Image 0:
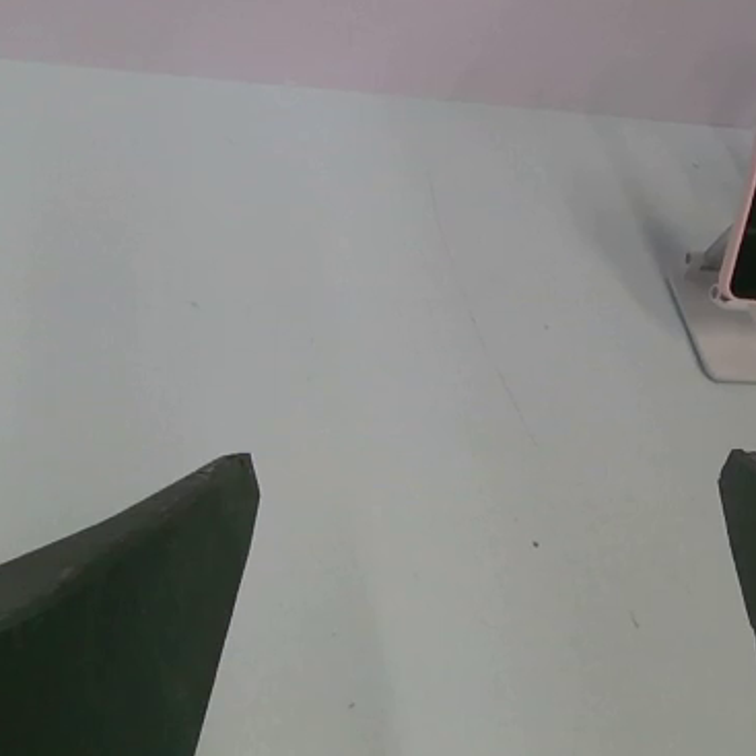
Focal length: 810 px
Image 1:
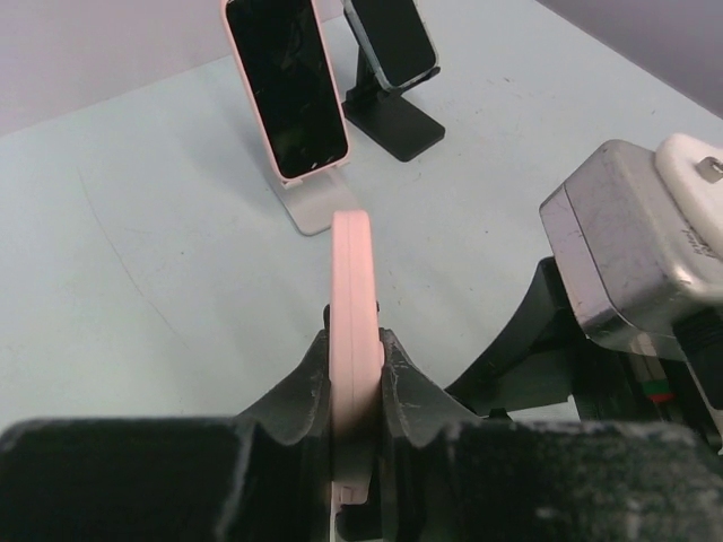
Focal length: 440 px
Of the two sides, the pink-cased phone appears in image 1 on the left.
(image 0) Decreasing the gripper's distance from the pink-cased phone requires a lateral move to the right.
